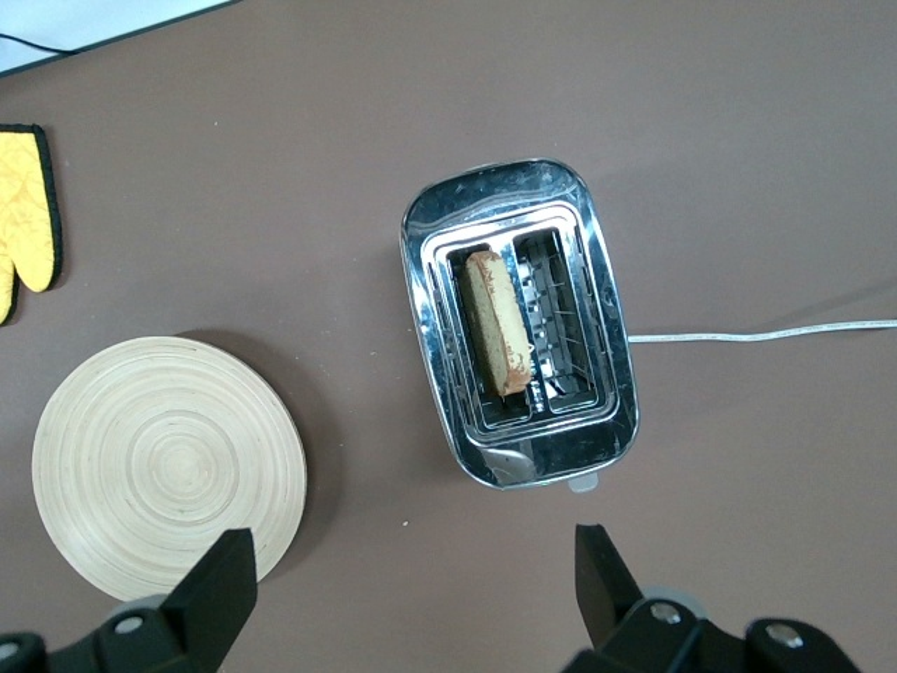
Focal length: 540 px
Query: Quick check: width of the toaster?
Options: 2.3 inches | 3.8 inches | 10.0 inches | 6.2 inches
Result: 6.2 inches
Query: Say how far the toast near (498, 341) is from the toaster near (544, 457).
Options: 4.0 inches | 2.3 inches
Result: 4.0 inches
Query: What length does the toaster have?
Options: 5.0 inches | 9.7 inches
Result: 9.7 inches
